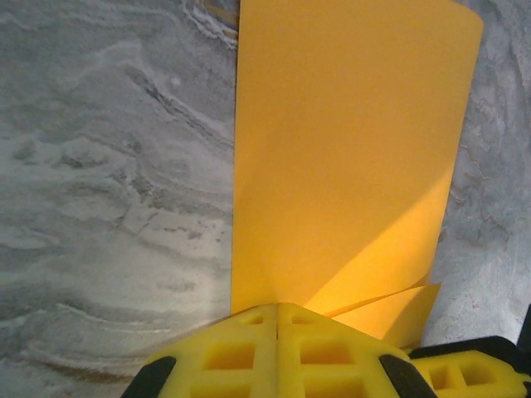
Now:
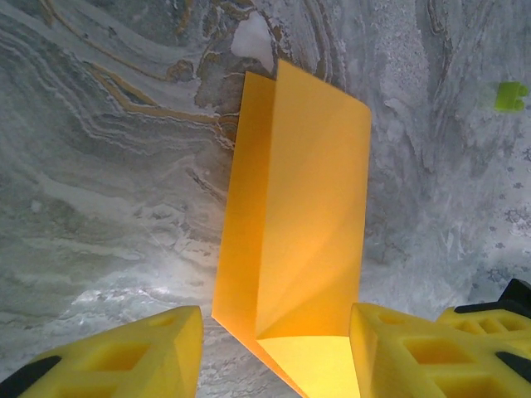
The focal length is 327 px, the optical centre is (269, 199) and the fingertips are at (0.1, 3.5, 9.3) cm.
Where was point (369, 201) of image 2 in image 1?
[460, 153]
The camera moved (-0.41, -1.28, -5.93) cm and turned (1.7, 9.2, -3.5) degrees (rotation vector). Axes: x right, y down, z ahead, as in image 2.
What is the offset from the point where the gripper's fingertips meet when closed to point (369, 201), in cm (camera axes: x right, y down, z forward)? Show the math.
In image 1: (460, 153)
Lens distortion: small
With the camera's turn undone = (460, 153) rotated by (-1.7, -9.2, 3.5) degrees = (397, 175)
Parallax in x = 397 − 369 = 28 px
Pixels from centre = 397 − 269 = 128 px
Depth = (focal length × move right − pixels from centre × move ahead) / parallax = (327 × (-0.41) − 128 × (-5.93)) / 28 = (-134.07 − (-759.04)) / 28 = 624.97 / 28 = 22.3 cm
Right of the camera = (x − centre x) × depth / focal length = (369 − 269) × 22.3 / 327 = 6.8 cm
Down from the camera = (y − centre y) × depth / focal length = (201 − 199) × 22.3 / 327 = 0.1 cm
Offset = (right, down, depth) − fingertips = (6.8, 0.1, 22.3) − (0.1, 3.5, 9.3) = (6.7, -3.4, 13.0) cm
Is that point where the fingertips would close? no
